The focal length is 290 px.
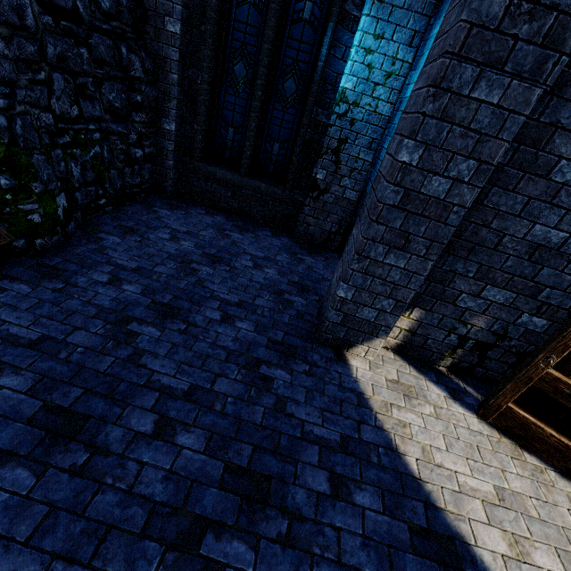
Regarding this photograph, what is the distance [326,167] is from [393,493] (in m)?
5.01

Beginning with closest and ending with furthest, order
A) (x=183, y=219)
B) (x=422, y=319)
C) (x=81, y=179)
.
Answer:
(x=422, y=319) < (x=81, y=179) < (x=183, y=219)

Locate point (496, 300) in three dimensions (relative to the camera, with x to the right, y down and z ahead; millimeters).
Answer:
(2444, 170, 3307)

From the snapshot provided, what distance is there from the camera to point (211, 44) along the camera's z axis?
497cm

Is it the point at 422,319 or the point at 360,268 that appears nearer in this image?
the point at 360,268

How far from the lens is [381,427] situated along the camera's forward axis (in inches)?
114

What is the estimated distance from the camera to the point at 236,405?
2.67 m

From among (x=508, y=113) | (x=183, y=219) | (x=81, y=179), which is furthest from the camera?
(x=183, y=219)

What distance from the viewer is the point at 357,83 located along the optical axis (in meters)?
4.70

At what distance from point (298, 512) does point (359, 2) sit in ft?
21.6

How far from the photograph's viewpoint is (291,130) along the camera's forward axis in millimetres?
5781

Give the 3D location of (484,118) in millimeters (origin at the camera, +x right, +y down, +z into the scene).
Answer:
(1569, -1322, 2256)

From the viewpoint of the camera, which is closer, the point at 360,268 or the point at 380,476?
the point at 380,476

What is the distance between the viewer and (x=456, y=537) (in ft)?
7.37

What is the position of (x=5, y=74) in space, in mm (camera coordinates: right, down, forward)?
(-2958, -2232, 3020)

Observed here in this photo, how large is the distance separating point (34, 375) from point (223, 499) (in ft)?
6.16

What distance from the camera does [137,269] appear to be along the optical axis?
393 cm

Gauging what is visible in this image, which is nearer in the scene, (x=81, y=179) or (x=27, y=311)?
(x=27, y=311)

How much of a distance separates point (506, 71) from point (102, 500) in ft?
13.5

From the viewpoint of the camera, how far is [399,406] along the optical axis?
125 inches

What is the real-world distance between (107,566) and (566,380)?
3948mm

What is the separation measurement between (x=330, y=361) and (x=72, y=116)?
481cm

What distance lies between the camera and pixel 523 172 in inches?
104
